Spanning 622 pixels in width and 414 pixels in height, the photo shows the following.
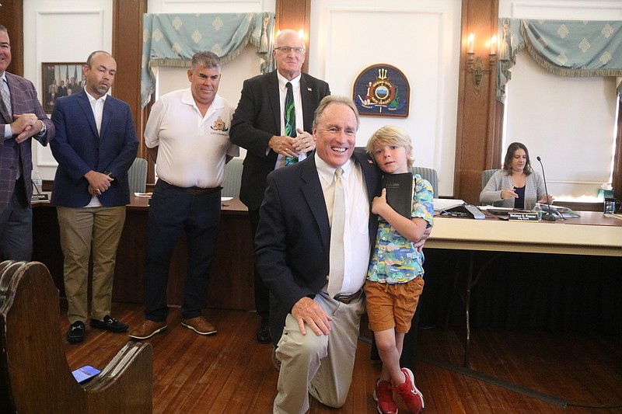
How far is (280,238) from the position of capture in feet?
6.24

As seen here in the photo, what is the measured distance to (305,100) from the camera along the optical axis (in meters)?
2.67

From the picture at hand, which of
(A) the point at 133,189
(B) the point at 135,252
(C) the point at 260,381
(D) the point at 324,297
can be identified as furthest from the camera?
(A) the point at 133,189

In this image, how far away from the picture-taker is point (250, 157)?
8.86 feet

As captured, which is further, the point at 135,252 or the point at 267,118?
the point at 135,252

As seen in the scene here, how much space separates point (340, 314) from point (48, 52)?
5.04 m

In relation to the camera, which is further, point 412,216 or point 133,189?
point 133,189

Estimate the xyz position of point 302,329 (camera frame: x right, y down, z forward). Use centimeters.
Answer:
(-3, 42, 174)

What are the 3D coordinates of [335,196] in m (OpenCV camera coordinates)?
(0.09, -0.04, 1.94)

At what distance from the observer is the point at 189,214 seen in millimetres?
2795

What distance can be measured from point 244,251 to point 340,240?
4.64ft

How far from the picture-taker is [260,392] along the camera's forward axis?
223 cm

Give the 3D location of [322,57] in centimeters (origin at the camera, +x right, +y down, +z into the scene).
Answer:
(12, -154, 521)

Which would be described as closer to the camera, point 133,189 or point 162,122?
point 162,122

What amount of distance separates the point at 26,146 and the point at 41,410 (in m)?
2.24

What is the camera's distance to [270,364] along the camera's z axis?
8.25 feet

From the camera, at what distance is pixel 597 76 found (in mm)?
4969

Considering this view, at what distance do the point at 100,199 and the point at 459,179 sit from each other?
11.8 feet

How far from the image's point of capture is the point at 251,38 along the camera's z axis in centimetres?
516

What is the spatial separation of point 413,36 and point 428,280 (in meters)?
3.04

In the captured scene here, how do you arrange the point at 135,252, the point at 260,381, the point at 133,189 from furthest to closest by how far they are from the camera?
the point at 133,189
the point at 135,252
the point at 260,381

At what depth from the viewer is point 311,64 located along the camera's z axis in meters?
5.23

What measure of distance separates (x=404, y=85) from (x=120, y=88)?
300 cm
